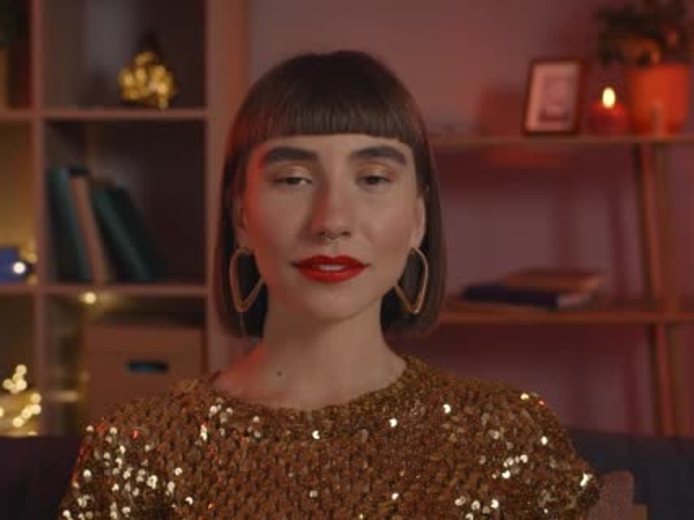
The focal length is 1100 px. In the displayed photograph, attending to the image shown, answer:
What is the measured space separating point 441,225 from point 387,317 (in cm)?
12

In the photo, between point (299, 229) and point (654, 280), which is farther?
point (654, 280)

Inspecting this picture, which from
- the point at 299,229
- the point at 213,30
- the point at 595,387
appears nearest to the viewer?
the point at 299,229

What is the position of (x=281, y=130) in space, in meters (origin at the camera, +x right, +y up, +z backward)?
(-0.06, 0.12, -1.01)

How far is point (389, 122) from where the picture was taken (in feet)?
3.36

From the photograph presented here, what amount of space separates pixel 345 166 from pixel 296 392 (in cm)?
22

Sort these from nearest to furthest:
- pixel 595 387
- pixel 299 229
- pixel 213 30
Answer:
pixel 299 229
pixel 213 30
pixel 595 387

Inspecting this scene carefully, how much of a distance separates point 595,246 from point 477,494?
5.63ft

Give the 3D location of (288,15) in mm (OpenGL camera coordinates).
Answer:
(-140, 585, -2627)

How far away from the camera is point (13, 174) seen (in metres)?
2.72

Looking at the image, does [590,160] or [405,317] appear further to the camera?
[590,160]

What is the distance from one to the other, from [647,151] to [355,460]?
5.27 feet

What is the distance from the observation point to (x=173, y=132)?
269 centimetres

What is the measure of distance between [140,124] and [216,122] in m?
0.43

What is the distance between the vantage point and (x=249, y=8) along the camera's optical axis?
8.58 ft

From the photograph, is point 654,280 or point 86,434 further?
point 654,280

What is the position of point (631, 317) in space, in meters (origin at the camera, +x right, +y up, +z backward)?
(0.58, -0.12, -2.26)

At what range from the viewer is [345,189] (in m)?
0.99

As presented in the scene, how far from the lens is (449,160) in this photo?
266 centimetres

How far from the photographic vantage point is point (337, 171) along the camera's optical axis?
99 cm

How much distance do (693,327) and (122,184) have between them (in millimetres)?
1413

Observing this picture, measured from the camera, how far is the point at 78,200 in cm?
236

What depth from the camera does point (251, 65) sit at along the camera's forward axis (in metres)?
2.64
